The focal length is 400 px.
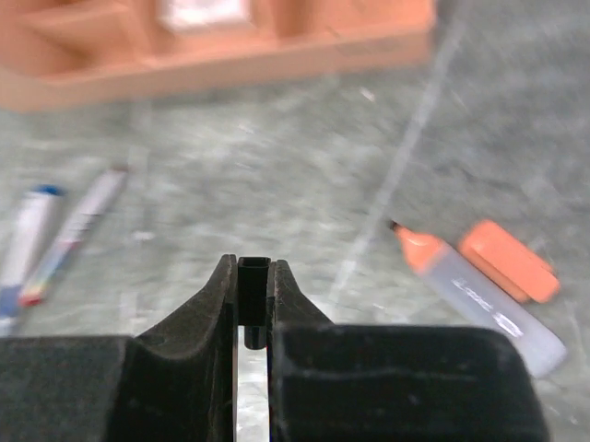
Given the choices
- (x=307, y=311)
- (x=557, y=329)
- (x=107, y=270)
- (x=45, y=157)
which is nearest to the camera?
(x=307, y=311)

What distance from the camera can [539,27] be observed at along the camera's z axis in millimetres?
219

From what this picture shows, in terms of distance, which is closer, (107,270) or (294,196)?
(294,196)

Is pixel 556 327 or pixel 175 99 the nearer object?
pixel 556 327

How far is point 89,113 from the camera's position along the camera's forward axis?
297 millimetres

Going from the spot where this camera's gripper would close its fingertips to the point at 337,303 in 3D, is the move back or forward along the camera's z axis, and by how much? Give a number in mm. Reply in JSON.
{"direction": "forward", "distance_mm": 92}

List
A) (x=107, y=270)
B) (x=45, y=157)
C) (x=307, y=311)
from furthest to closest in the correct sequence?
(x=45, y=157) > (x=107, y=270) > (x=307, y=311)

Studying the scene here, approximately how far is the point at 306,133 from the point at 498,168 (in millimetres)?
110

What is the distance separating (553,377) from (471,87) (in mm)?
159

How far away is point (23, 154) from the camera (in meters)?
0.31

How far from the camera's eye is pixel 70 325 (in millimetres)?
293

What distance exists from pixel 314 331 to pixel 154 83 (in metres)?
0.27

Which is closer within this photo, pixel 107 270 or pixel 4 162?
pixel 107 270

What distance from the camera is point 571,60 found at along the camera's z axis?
0.21 metres

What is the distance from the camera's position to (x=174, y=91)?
27.5cm

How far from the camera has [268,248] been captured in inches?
9.99

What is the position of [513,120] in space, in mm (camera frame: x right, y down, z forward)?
(117, -55, 220)

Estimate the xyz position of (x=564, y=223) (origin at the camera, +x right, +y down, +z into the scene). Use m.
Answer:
(0.139, 0.001, 0.212)

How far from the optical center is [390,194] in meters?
0.23

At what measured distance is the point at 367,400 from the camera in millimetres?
31

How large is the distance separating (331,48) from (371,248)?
114 mm

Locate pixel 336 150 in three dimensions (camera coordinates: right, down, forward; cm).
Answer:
(2.5, -4.3, 24.5)

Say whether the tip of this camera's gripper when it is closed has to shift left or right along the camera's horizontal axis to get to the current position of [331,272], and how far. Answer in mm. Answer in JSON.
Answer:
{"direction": "right", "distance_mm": 35}

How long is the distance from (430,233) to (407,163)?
42 mm

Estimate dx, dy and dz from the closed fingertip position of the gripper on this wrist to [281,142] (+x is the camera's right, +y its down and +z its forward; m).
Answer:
(0.004, -0.068, 0.106)

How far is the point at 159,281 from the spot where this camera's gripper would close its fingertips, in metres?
0.15

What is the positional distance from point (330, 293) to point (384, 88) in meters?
0.13
